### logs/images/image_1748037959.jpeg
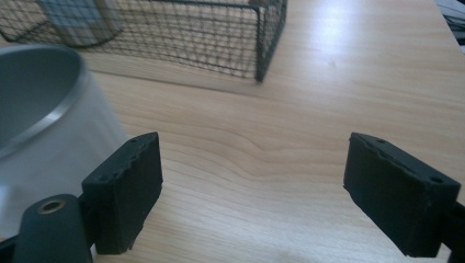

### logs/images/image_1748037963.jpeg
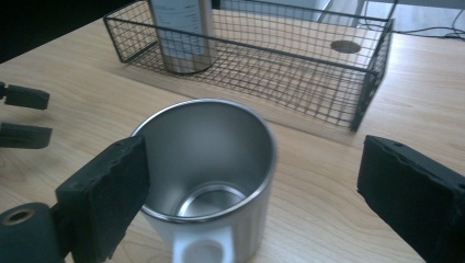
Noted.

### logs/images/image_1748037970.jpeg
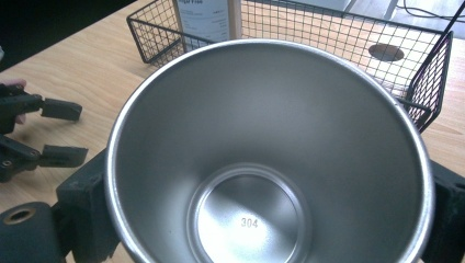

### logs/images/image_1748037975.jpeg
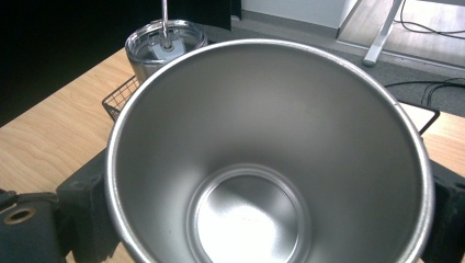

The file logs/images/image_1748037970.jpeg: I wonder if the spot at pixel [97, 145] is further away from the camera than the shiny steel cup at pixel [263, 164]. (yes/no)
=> yes
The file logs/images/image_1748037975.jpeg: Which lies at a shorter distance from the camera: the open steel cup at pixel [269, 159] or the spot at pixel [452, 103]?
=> open steel cup at pixel [269, 159]
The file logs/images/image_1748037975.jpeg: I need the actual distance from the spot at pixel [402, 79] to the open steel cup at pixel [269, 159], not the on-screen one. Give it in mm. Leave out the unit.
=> 1626
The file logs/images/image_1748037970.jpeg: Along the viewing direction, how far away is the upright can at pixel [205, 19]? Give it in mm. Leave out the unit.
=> 283
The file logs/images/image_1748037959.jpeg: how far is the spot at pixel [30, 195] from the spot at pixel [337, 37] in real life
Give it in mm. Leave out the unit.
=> 332
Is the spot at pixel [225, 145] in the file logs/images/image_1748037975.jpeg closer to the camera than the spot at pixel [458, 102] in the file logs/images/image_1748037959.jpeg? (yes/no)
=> yes
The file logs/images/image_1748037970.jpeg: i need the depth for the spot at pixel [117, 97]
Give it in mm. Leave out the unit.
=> 348
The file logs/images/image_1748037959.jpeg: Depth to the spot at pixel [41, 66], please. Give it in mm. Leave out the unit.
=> 135
